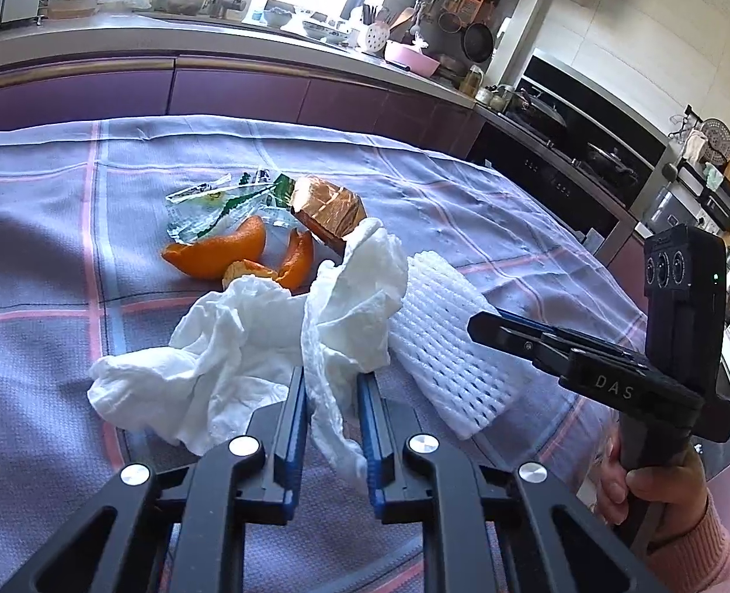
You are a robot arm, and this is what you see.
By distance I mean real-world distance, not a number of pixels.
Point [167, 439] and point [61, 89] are fifty-five centimetres apart.
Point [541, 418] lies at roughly twenty-two centimetres from the camera.
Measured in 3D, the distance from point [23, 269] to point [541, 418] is thirty-three centimetres.
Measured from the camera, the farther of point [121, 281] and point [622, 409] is point [121, 281].
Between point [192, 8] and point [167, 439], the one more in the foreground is point [167, 439].
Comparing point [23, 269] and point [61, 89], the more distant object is point [61, 89].
